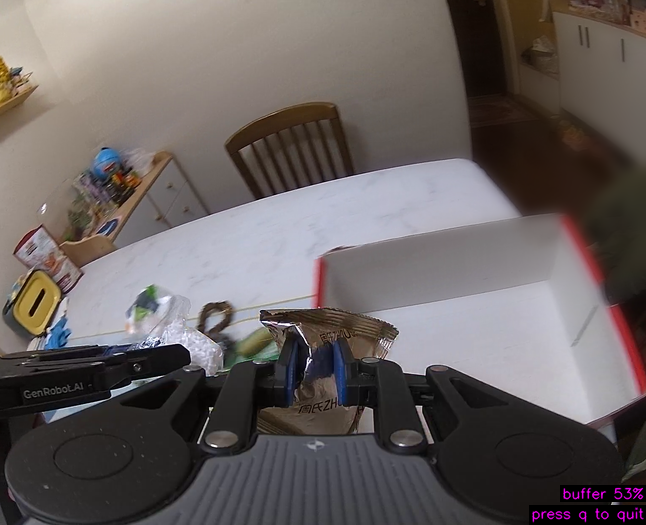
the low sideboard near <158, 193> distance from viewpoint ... 109.7 centimeters
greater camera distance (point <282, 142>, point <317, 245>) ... point <282, 142>
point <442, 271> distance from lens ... 33.7 centimeters
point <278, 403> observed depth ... 8.6 centimeters
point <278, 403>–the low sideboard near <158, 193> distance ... 123.3 centimeters
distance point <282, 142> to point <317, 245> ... 79.1 centimeters
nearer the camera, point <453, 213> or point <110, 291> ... point <453, 213>
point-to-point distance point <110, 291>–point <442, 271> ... 74.0 centimeters
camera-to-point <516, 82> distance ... 215.4 centimeters
